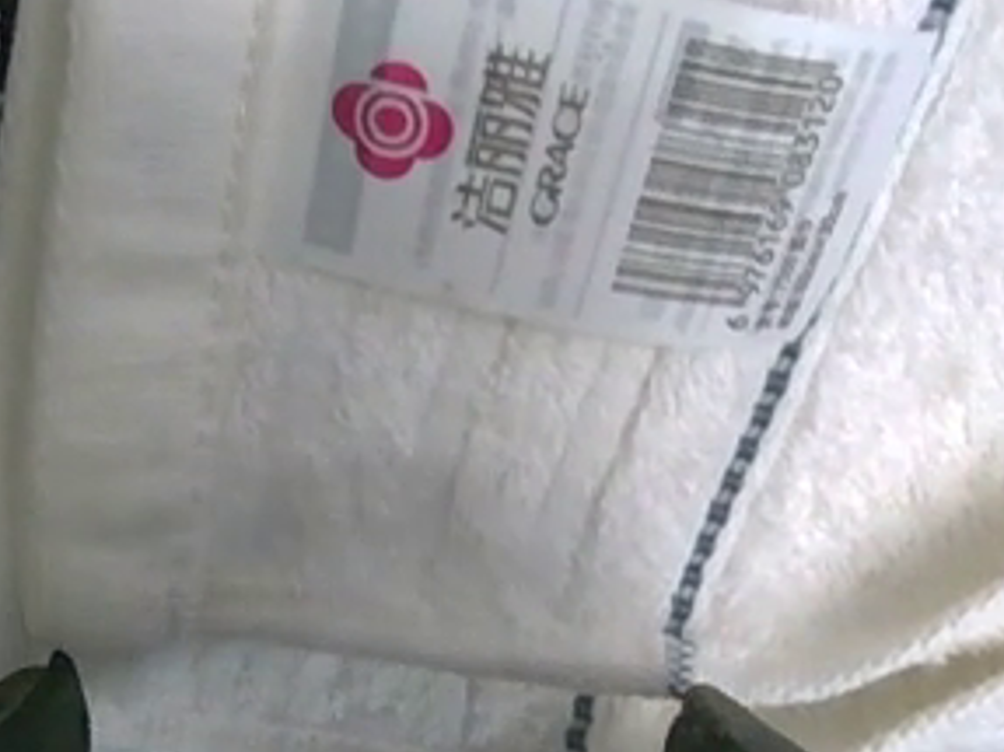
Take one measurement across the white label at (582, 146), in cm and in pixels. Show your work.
True span ≈ 5.4 cm
Endpoints: (275, 80), (880, 211)
Span in pixels = √((880 − 275)² + (211 − 80)²) = 619 px
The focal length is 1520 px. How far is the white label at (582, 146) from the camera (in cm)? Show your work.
Distance from the camera = focal length × true span ÷ span in pixels = 1520 × 5.4 ÷ 619 = 13.3 cm
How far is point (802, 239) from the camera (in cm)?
13.2
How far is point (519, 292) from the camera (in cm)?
13.3
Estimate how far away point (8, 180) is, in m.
0.131
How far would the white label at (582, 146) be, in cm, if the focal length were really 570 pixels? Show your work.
Distance from the camera = focal length × true span ÷ span in pixels = 570 × 5.4 ÷ 619 = 5.0 cm
